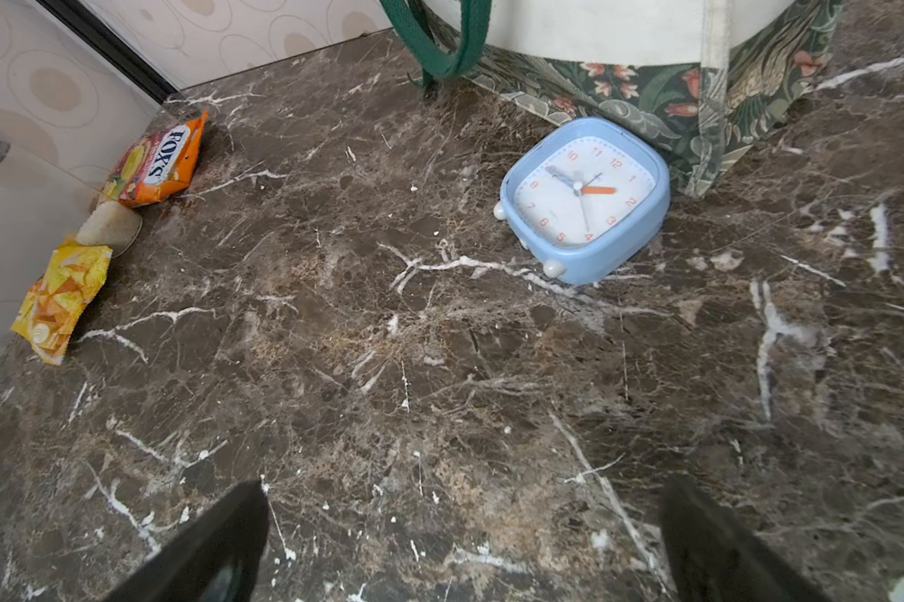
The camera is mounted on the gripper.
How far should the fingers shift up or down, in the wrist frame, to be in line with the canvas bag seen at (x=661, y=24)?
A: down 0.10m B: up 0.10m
B
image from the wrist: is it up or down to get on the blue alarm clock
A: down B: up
B
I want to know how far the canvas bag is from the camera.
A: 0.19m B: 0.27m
A
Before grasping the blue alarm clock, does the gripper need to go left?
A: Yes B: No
B
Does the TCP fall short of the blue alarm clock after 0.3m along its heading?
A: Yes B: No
B
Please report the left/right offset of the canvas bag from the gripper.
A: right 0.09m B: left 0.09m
A
